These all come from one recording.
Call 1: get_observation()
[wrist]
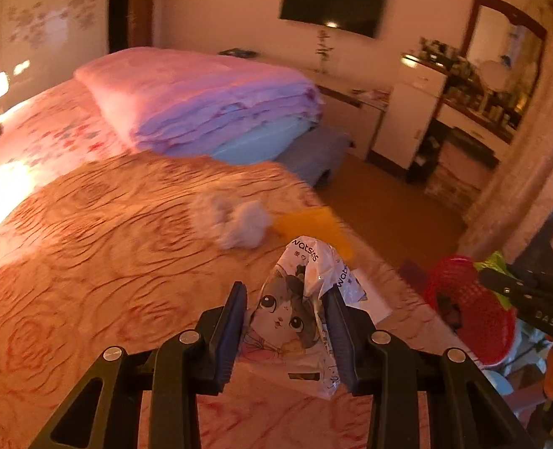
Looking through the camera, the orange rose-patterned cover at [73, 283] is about 0.20 m away.
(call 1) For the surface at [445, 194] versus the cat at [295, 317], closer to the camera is the cat at [295, 317].
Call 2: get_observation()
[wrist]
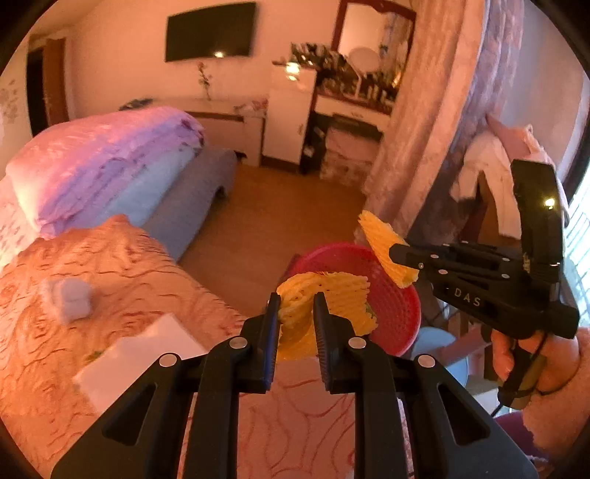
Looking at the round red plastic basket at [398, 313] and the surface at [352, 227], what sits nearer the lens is the round red plastic basket at [398, 313].
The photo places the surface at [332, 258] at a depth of 0.38 m.
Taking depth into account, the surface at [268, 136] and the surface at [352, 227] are 0.84 m apart.
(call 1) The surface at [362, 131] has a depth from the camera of 1.55 m.
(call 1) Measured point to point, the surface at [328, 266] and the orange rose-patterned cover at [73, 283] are 0.25 m apart.
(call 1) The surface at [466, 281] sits 0.38 m from the camera.
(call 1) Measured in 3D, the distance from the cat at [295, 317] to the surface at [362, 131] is 1.68 m.
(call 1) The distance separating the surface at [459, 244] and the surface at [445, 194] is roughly 0.49 m.
